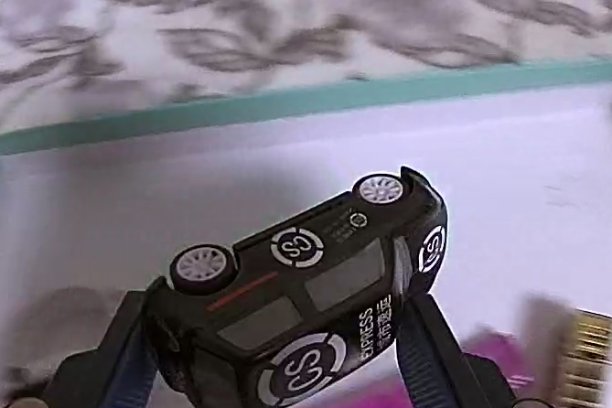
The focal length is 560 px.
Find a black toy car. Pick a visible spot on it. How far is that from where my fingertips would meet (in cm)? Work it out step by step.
Where the fingertips would meet: at (277, 310), depth ≈ 12.9 cm
Black toy car: at (254, 327), depth ≈ 9.3 cm
Forward = object depth − fingertip depth = 9.3 − 12.9 = -3.6 cm
Right of the fingertips ≈ -0.4 cm
Down from the fingertips ≈ -0.7 cm
Straight-line distance = √(forward² + right² + down²) = √((-3.6)² + (-0.4)² + (-0.7)²) = 3.7 cm
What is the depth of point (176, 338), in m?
0.094
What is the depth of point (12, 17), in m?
0.310
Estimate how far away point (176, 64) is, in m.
0.269
